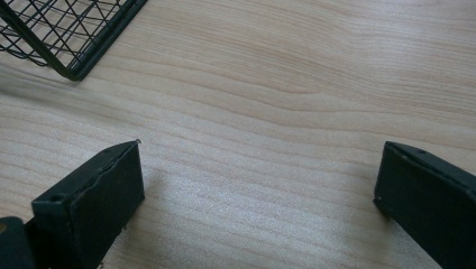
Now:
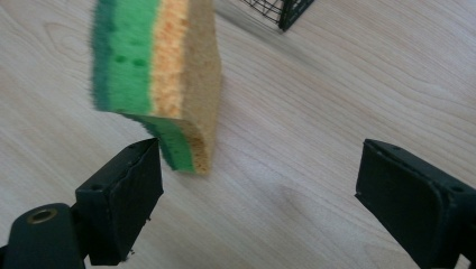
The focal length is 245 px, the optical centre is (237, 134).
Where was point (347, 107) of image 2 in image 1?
[189, 172]
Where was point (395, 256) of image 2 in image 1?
out of view
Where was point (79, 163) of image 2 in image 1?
out of view
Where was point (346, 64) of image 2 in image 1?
[181, 102]
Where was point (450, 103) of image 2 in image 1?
[348, 114]
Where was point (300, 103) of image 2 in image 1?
hidden
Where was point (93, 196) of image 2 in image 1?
on the gripper
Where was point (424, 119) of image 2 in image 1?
[318, 152]
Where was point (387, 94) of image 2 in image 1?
[252, 130]
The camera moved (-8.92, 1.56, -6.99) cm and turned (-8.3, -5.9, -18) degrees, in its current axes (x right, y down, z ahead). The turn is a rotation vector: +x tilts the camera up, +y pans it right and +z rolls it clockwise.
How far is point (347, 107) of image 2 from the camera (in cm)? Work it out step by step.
Same point in image 1: (189, 172)
Lens distortion: small
Without the rotation = (189, 172) rotated by (8.3, 5.9, 18) degrees = (211, 124)
Shift in x = 211 − 347 = -136 px
Pixels from centre = 211 − 237 = -26 px
Depth = (focal length × move right − pixels from centre × move ahead) / shift = (245 × (-8.92) − (-26) × (-6.99)) / (-136) = (-2185.4 − 181.74) / (-136) = -2367.14 / (-136) = 17.4 cm
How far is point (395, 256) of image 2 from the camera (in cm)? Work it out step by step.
Same point in image 1: out of view, so can't triangulate
Estimated depth ≈ 14.3 cm
